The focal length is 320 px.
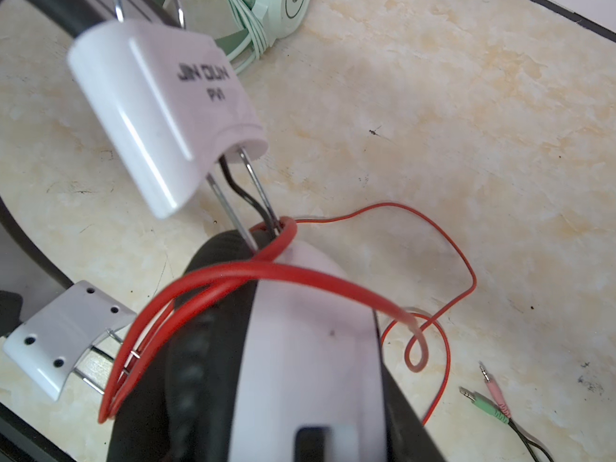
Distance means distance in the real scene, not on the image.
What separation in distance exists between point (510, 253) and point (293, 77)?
0.314 meters

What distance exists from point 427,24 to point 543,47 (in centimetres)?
15.9

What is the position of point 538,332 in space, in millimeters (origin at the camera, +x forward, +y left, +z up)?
(349, -239, -97)

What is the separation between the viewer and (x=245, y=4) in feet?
1.011

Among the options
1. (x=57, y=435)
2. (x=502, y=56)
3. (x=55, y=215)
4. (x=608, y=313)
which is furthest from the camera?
(x=502, y=56)

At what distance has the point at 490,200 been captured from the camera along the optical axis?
0.369m

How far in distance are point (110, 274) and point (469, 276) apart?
14.81 inches

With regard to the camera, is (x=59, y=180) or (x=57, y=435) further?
(x=59, y=180)

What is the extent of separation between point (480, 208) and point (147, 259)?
1.210 ft

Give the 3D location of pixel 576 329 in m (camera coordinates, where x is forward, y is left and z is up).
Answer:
(0.352, -0.281, -0.094)

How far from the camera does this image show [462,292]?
0.350m

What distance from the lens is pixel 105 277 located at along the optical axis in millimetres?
325

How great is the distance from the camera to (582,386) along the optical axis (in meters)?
0.343

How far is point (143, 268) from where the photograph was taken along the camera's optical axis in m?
0.329

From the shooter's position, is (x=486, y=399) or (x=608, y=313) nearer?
(x=486, y=399)

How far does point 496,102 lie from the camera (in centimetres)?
39.1

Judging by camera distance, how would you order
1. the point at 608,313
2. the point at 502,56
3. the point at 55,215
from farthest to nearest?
the point at 502,56, the point at 608,313, the point at 55,215

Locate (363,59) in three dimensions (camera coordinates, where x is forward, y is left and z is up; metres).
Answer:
(0.388, -0.070, 0.206)

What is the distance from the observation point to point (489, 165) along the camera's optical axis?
1.234 feet

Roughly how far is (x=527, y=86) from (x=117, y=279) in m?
0.529

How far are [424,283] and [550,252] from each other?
151 millimetres

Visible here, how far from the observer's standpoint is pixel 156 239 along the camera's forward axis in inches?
13.19

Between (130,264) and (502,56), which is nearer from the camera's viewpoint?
(130,264)
